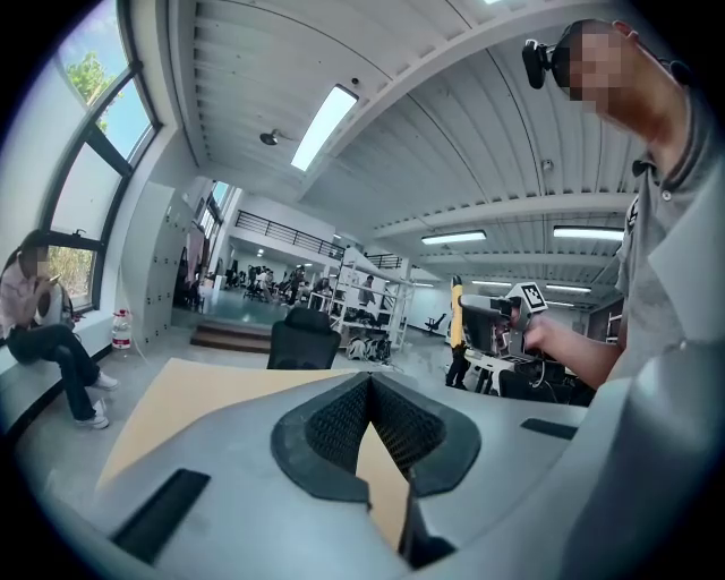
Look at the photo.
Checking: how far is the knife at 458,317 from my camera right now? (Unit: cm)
28.9
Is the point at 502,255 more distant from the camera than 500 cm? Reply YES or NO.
NO.
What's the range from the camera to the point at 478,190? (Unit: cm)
180.9
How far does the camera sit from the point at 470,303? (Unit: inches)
11.0
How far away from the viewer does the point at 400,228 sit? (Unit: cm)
319.0
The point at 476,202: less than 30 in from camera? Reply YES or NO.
NO.
